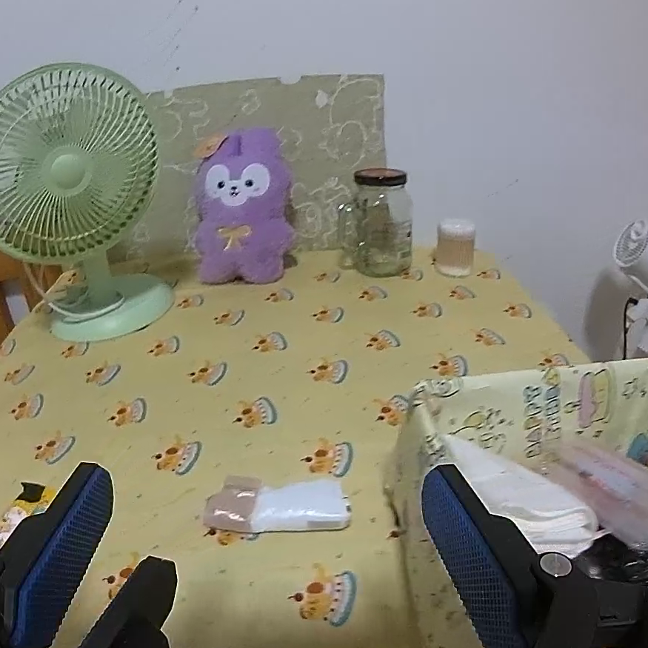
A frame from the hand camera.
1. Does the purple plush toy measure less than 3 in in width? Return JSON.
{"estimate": false}
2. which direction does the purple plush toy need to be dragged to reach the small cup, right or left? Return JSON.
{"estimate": "right"}
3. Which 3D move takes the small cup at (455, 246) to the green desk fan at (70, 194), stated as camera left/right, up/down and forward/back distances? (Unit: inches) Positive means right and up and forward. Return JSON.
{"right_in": -17.9, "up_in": 0.4, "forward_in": -6.9}
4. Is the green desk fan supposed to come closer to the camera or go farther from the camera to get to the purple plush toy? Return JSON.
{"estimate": "farther"}
